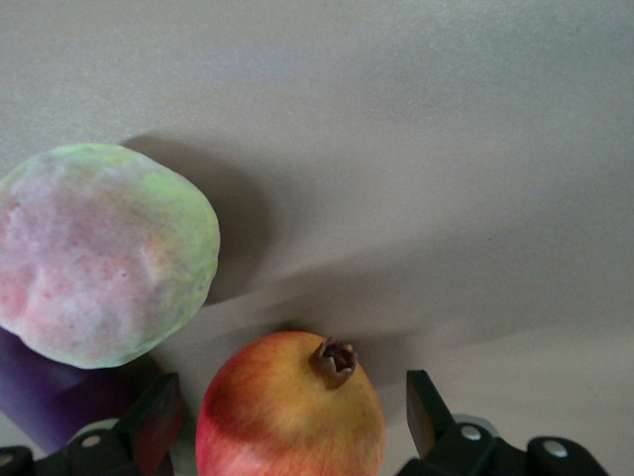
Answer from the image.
the surface at (299, 171) depth from viewpoint (cm): 15.8
the surface at (358, 389) depth from viewpoint (cm): 14.5
the surface at (547, 174) depth from viewpoint (cm): 15.7
the surface at (477, 293) depth from viewpoint (cm): 17.5
the surface at (250, 121) depth from viewpoint (cm): 15.1
